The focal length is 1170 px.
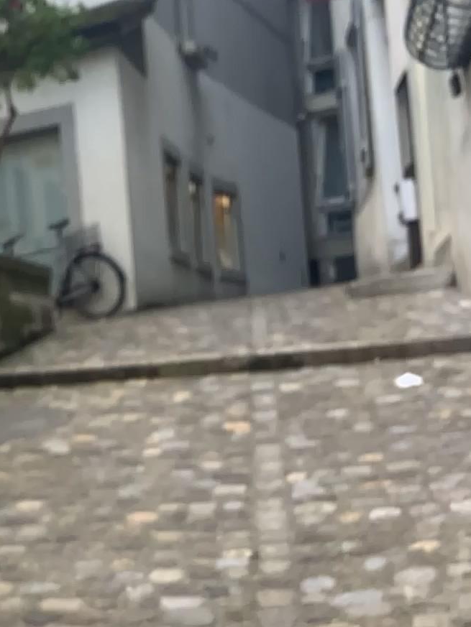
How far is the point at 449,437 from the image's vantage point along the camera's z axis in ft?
12.7

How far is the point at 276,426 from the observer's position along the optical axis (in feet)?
14.1

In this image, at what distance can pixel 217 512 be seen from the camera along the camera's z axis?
3285 millimetres

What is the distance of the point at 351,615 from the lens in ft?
8.15

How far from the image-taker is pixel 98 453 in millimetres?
4046

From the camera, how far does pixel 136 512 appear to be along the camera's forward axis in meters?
3.33
